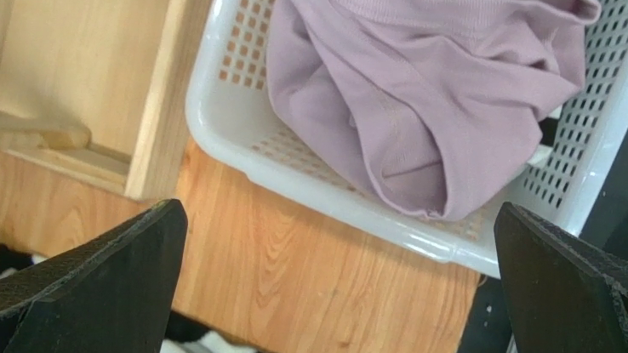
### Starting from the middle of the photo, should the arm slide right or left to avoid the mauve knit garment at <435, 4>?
Left.

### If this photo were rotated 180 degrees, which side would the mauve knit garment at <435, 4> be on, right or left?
Left.

